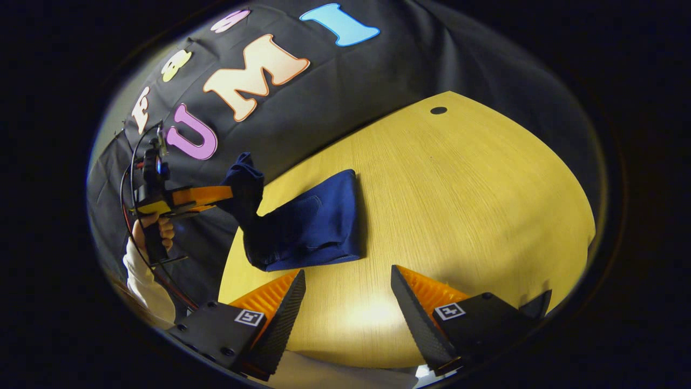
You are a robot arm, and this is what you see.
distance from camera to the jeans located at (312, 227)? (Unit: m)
0.348 metres.
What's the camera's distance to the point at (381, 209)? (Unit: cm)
32.4 centimetres.
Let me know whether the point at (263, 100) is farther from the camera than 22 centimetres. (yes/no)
Yes.
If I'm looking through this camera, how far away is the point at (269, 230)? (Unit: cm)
46.4 centimetres.
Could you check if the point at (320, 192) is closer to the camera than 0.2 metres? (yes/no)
No.
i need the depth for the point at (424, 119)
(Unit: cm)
41.7 centimetres.
